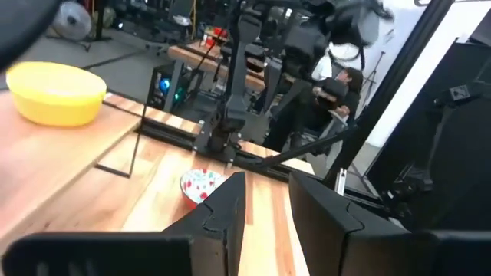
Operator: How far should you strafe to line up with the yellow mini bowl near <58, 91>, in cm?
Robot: left by 27 cm
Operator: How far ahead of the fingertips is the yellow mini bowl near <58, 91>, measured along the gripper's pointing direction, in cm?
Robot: 24 cm
